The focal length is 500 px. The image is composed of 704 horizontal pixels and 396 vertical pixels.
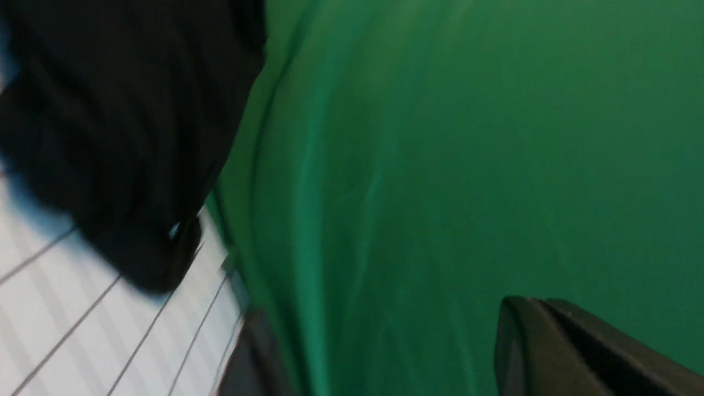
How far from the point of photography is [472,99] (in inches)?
20.46

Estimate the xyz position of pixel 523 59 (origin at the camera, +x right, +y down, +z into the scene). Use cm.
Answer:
(16.7, -14.3, 49.3)

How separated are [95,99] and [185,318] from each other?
20.1cm

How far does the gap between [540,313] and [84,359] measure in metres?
0.279

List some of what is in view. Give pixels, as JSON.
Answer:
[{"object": "green cloth", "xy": [440, 137]}]

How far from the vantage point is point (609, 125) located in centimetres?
47.9

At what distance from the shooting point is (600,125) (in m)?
0.481

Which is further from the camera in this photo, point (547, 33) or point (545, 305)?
point (547, 33)

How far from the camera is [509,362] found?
4.30 inches

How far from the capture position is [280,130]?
0.575 m

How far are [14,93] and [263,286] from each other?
0.381 meters

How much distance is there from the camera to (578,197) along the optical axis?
49.8 centimetres

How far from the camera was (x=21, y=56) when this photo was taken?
29.7 centimetres

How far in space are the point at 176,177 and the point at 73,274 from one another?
0.114 meters

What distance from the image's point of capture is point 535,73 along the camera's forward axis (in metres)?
0.490

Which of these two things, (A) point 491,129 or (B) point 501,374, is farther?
(A) point 491,129

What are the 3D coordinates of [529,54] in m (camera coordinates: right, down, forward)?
(0.172, -0.147, 0.491)

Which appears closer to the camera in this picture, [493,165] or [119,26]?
[119,26]
